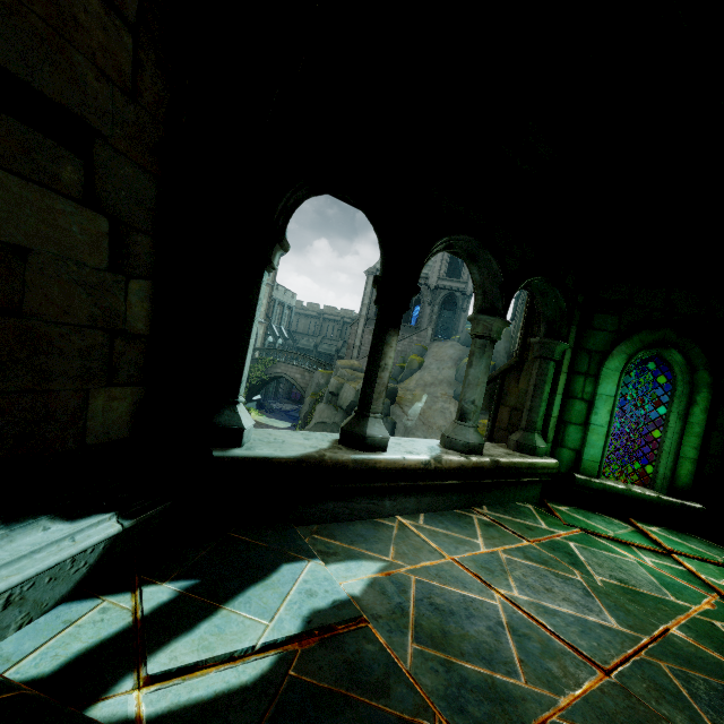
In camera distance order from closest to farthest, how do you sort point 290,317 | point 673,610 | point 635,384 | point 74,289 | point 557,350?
point 74,289 < point 673,610 < point 557,350 < point 635,384 < point 290,317

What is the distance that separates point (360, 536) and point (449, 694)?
1.36m

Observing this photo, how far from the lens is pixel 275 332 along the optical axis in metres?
49.8

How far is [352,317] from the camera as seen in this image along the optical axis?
59625 millimetres

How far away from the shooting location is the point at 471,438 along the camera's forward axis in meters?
3.94

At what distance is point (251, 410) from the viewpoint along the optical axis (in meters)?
40.7

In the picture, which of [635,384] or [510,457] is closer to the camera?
[510,457]

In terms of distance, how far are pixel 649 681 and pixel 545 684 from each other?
0.70 metres

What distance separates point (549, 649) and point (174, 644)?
78.7 inches

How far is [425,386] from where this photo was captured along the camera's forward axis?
29.9 meters

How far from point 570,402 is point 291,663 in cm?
465

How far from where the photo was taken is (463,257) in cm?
380

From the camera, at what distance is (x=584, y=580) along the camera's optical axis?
9.71ft

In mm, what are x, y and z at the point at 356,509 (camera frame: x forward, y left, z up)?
(3197, 45, -1304)

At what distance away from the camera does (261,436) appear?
2.96m

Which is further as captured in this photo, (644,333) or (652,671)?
(644,333)

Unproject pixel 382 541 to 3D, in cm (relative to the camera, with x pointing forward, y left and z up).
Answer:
(294, -17, -146)

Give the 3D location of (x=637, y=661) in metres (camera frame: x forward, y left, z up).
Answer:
(2.15, -1.63, -1.78)

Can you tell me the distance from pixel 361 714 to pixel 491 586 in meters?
1.44

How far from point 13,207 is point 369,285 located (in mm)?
39178

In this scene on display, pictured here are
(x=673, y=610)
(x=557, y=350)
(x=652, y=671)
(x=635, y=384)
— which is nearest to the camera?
(x=652, y=671)

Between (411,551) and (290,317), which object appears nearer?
(411,551)

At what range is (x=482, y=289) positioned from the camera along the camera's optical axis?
12.9ft
